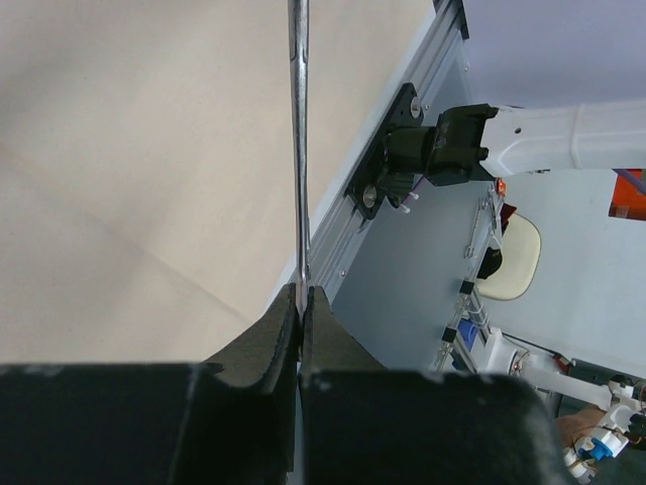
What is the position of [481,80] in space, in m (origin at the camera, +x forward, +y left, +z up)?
(0.734, -0.300, 0.310)

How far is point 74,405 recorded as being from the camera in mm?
31

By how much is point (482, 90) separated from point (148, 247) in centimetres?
69.6

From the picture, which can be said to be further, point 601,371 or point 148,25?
point 601,371

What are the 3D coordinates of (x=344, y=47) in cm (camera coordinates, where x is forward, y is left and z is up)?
(43.5, -2.6, 21.9)

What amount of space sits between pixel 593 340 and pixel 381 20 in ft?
6.864

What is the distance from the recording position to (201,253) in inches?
13.26

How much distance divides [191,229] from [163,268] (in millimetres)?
38

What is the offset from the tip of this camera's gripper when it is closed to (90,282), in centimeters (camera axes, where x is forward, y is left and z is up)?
(12.0, 15.3, -0.7)

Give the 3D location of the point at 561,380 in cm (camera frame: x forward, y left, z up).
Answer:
(103.8, -63.7, -35.2)

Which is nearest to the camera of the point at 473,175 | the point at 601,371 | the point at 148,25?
the point at 148,25

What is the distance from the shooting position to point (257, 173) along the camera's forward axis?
1.214 feet

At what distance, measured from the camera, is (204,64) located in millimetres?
308

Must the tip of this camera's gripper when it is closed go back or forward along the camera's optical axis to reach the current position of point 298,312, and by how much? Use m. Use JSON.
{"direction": "back", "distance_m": 0.037}

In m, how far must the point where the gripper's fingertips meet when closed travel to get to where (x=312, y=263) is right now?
0.312

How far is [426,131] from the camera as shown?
487 mm

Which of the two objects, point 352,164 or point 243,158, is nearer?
point 243,158

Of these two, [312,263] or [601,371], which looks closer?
[312,263]

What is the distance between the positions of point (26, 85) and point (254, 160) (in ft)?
0.580

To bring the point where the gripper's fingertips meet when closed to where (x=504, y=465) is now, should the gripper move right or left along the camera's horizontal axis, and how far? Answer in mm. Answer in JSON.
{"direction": "right", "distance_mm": 18}

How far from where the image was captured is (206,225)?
33.6 centimetres

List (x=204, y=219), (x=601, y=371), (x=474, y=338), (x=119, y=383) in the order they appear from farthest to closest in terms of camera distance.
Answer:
(x=601, y=371) > (x=474, y=338) > (x=204, y=219) > (x=119, y=383)

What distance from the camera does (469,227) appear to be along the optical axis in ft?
2.844

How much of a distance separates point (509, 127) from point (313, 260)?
25.0cm

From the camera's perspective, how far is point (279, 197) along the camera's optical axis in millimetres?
397

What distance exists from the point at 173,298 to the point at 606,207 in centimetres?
259.2

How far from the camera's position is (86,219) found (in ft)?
0.858
